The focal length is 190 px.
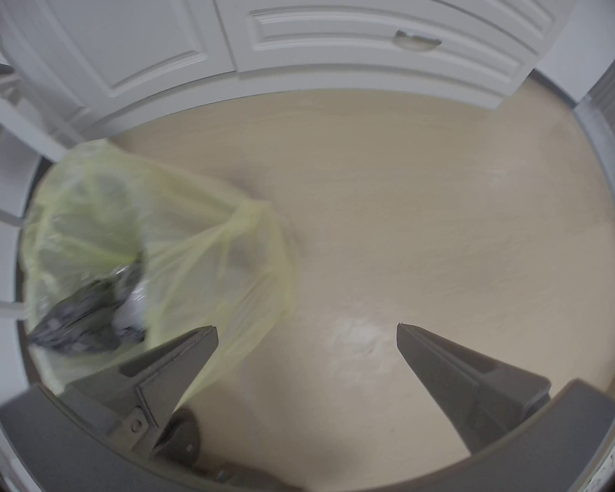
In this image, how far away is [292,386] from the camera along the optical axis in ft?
0.951

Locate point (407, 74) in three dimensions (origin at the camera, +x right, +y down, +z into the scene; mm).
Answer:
(252, -419, 345)

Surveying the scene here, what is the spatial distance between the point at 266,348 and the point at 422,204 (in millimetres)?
386

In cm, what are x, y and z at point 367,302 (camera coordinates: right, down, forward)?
(10.0, 9.5, 31.5)

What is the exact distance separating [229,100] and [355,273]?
0.525 metres

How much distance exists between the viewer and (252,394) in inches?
11.27

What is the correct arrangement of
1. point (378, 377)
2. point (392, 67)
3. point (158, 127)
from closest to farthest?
point (378, 377)
point (392, 67)
point (158, 127)

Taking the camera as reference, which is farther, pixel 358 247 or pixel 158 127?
pixel 158 127

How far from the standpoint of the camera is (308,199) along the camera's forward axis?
0.353 m

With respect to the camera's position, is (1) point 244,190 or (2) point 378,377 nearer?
(2) point 378,377

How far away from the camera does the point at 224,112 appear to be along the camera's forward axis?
40.3 centimetres

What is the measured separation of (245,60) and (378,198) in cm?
41.1

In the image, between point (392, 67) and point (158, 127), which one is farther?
point (158, 127)

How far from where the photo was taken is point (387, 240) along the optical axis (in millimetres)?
334

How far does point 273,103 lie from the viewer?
0.404m

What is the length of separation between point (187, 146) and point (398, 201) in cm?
49.0

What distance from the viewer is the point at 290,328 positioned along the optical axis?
1.019ft

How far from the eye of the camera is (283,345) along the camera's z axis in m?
0.304

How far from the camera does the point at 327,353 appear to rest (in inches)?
11.82

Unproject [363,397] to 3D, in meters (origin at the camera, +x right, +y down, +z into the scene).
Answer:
(0.095, 0.259, 0.282)

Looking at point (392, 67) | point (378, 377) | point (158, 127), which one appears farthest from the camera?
point (158, 127)

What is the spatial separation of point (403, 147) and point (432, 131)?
4.46 inches

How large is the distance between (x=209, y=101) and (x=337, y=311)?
1.921 ft
